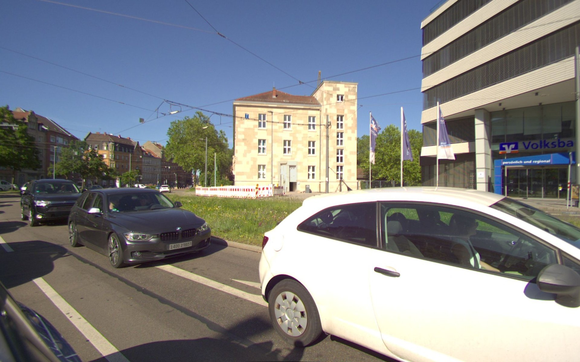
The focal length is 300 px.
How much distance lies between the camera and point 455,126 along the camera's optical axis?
32175 mm

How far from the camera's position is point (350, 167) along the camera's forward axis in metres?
42.7

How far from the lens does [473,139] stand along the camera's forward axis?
1218 inches

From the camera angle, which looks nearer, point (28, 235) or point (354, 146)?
point (28, 235)

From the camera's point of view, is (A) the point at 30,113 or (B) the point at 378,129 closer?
(B) the point at 378,129

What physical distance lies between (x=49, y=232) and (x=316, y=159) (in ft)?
119

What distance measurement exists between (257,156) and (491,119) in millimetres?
27294

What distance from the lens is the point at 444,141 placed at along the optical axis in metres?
21.2

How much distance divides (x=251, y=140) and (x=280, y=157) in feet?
15.4

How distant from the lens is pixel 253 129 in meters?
42.0

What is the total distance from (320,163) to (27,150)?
47.3 m

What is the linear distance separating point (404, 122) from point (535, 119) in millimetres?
14327

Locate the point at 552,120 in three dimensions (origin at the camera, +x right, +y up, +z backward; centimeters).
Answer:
(2349, 507, -2656)

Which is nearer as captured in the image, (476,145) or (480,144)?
(480,144)

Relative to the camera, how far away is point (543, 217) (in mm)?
1715

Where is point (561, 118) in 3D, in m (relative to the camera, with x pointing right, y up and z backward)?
(23.98, 5.19, -26.15)

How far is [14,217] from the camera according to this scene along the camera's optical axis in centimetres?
1411

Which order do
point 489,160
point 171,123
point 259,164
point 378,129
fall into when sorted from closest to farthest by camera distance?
1. point 378,129
2. point 489,160
3. point 259,164
4. point 171,123

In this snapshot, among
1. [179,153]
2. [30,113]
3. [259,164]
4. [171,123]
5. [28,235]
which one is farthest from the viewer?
[30,113]

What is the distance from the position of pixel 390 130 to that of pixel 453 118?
116 feet

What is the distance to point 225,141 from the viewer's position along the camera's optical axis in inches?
2713

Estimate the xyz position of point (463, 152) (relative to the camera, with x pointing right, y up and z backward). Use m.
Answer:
(18.53, 2.83, -31.45)

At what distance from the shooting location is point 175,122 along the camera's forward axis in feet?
222
